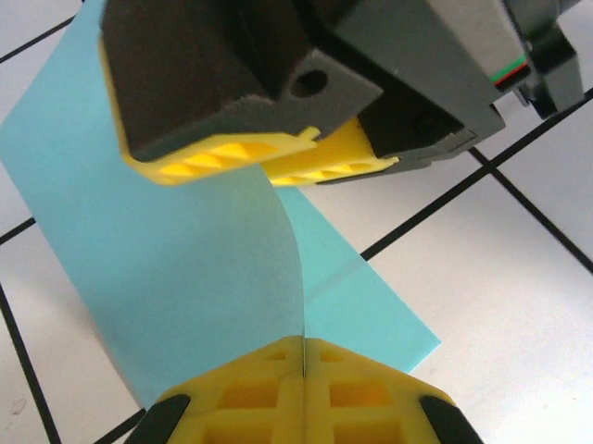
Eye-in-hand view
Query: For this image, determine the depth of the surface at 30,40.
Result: The surface at 30,40 sits about 0.20 m away.
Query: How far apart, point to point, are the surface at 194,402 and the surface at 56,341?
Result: Around 0.12 m, point to point.
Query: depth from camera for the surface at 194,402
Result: Around 0.06 m.
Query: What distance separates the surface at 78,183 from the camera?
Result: Close to 0.17 m.
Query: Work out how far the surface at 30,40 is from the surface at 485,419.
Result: About 0.28 m apart.
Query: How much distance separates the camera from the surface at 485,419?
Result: The camera is 0.12 m from the surface at 485,419.
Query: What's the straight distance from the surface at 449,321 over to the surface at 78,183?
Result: It's about 0.17 m.
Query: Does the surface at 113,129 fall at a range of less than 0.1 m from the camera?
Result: No
